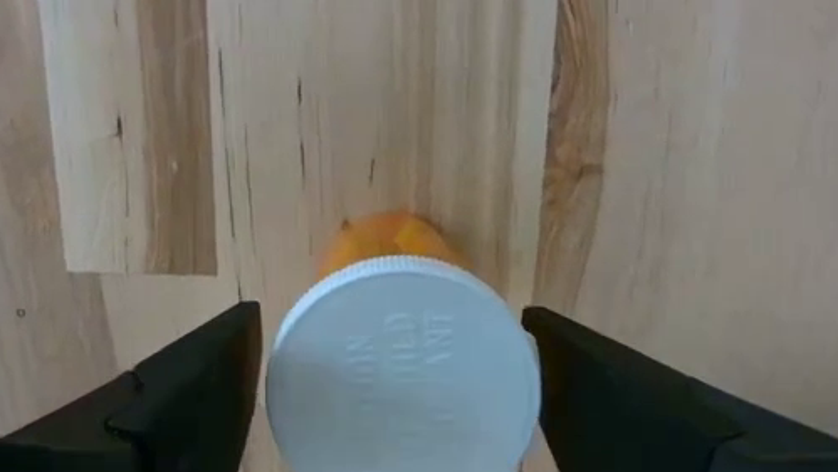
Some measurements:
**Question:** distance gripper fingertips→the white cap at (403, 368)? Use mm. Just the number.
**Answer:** 22

